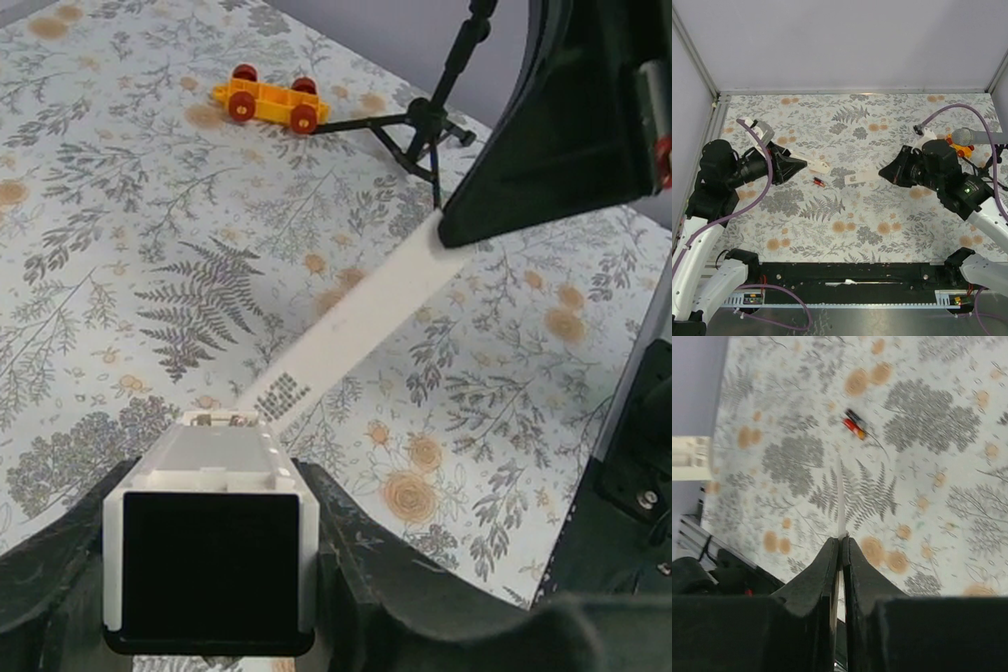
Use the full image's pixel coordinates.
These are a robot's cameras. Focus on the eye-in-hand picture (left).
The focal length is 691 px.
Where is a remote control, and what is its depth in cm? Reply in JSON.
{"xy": [359, 328], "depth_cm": 31.7}
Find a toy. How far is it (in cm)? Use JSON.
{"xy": [274, 101], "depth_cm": 71.5}
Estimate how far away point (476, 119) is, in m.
0.807
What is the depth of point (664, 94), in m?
0.261
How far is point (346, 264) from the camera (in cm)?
62.3
